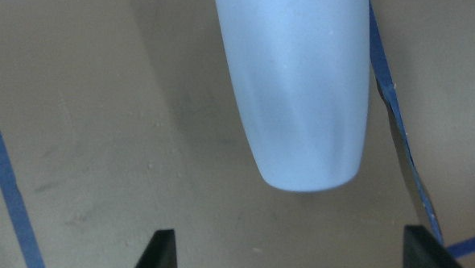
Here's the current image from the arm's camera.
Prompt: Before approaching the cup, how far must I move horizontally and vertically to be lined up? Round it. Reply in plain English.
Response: 0 inches to the right and 3 inches up to line up with the cup.

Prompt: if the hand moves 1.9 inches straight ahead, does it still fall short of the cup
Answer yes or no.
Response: no

